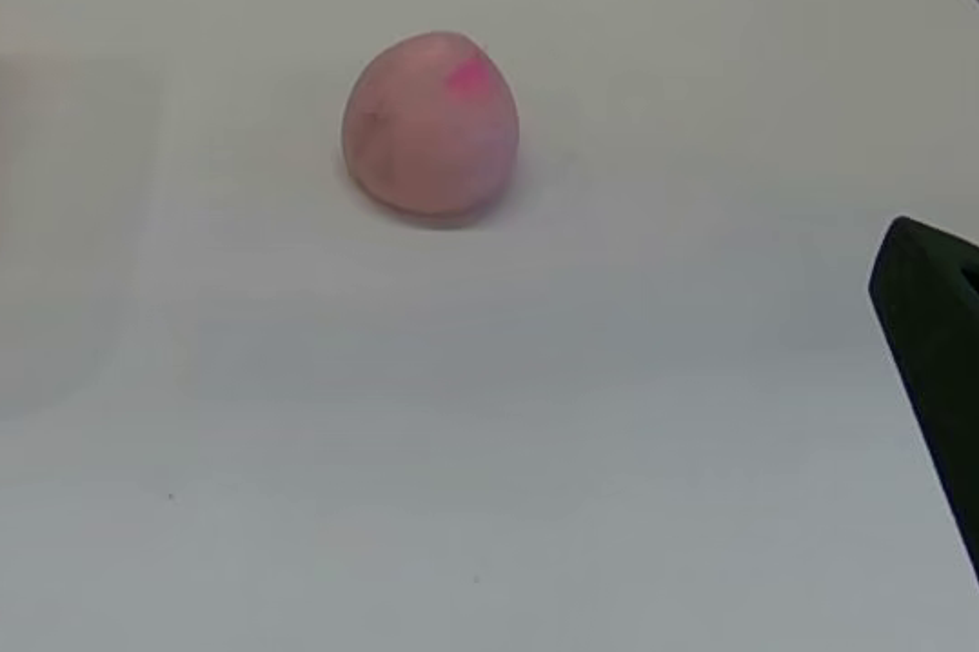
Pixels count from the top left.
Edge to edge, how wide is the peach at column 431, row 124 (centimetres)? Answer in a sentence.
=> The estimated width of the peach at column 431, row 124 is 5.8 cm.
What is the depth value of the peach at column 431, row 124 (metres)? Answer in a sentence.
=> Measured from the camera, the peach at column 431, row 124 is 0.373 m away.
